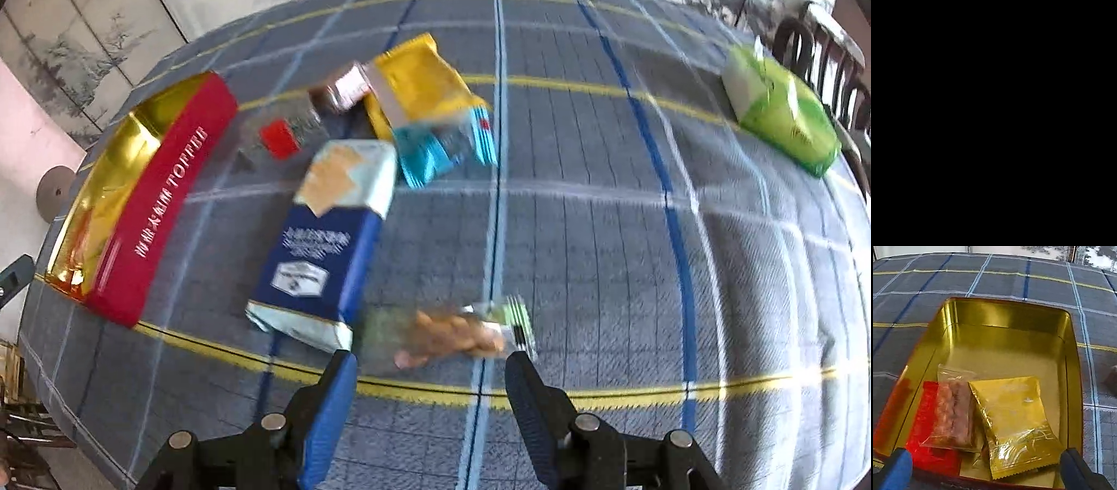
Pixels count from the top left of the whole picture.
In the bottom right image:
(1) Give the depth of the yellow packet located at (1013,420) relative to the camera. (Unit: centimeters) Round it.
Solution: 19
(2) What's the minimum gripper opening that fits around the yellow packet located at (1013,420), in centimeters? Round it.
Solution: 6
